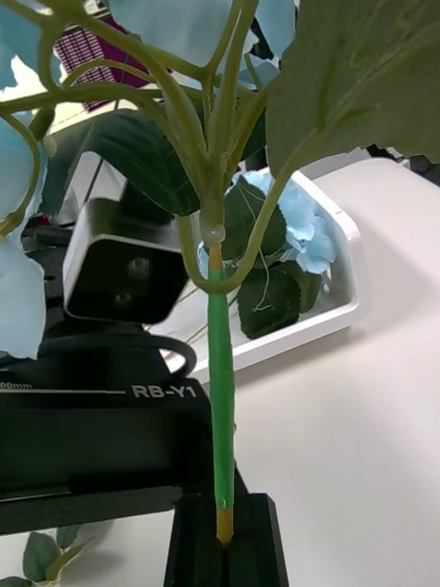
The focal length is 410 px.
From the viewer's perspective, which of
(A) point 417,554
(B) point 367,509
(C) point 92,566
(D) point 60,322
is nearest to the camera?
(D) point 60,322

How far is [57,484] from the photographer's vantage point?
0.15 metres

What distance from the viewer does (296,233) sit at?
0.43 m

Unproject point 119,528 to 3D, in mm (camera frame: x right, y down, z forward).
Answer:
(-97, 225, 383)

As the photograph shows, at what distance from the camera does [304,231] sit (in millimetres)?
432

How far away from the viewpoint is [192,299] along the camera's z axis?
609mm

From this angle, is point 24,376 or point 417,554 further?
point 417,554

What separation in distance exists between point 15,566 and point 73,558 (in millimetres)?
66

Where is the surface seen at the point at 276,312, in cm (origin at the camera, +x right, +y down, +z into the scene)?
(6.5, 2.2, 47.2)

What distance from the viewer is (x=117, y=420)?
0.15 m

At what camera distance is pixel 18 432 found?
139 millimetres

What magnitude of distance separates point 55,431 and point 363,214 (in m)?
0.60

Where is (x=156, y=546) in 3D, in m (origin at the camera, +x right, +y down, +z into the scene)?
(-0.057, 0.226, 0.356)

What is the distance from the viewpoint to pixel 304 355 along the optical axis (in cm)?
46.6

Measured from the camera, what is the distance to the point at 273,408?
426 millimetres

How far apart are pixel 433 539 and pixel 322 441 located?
113mm

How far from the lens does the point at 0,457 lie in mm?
140

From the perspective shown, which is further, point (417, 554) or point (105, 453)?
point (417, 554)

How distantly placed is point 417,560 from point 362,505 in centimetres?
5.1

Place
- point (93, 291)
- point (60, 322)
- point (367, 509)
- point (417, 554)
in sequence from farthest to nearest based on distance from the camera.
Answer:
point (367, 509) → point (417, 554) → point (60, 322) → point (93, 291)

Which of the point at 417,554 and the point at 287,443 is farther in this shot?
the point at 287,443

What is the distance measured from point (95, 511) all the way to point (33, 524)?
0.02 meters
